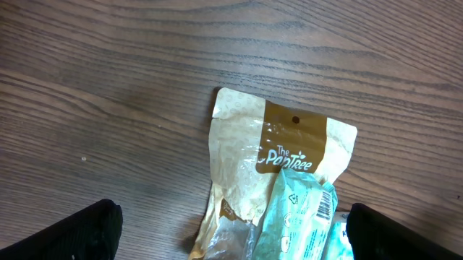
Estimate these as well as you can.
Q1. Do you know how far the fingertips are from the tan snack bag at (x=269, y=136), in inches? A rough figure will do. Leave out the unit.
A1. 4

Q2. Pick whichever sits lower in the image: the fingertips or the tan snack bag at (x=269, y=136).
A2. the fingertips

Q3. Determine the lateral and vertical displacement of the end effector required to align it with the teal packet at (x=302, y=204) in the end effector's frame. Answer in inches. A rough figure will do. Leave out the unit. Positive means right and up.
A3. 2, -3

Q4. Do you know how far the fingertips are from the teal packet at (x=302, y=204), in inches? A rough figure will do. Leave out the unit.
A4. 5

